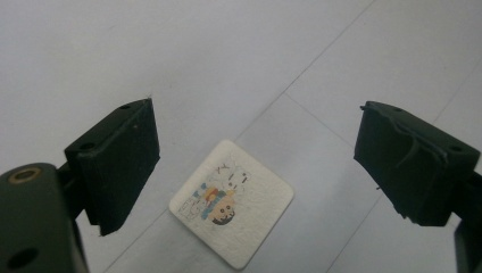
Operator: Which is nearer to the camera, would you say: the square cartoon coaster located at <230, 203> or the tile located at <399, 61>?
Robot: The nearer one is the square cartoon coaster.
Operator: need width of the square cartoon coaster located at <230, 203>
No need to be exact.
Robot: 2 inches wide.
